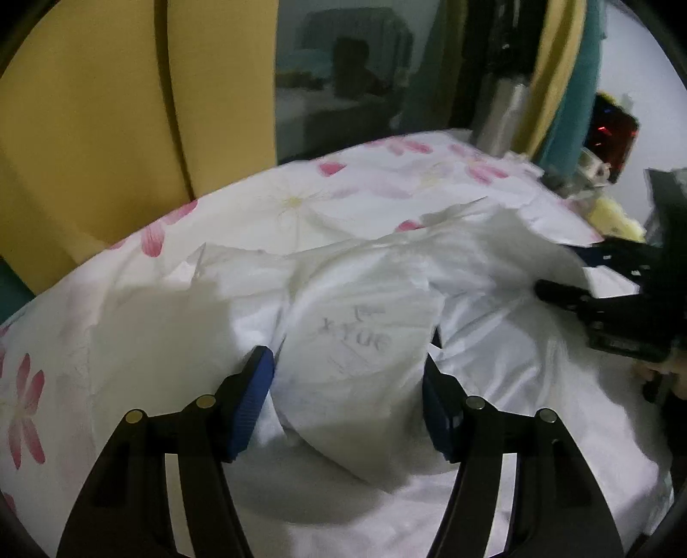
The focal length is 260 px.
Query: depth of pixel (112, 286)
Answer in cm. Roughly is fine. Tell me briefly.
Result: The z-distance from the camera to pixel (112, 286) is 16 centimetres.
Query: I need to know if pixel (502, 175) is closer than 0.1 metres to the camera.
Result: no
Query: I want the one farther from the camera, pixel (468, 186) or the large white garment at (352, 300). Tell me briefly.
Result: Of pixel (468, 186) and the large white garment at (352, 300), the camera is farther from pixel (468, 186).
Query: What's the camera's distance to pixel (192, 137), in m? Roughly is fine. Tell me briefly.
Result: The depth of pixel (192, 137) is 0.18 metres.
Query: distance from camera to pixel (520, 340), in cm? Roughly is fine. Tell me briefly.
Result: Pixel (520, 340) is at a depth of 14 centimetres.
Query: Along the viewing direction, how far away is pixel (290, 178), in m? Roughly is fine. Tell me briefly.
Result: Seen from the camera, pixel (290, 178) lies at a depth of 0.26 metres.
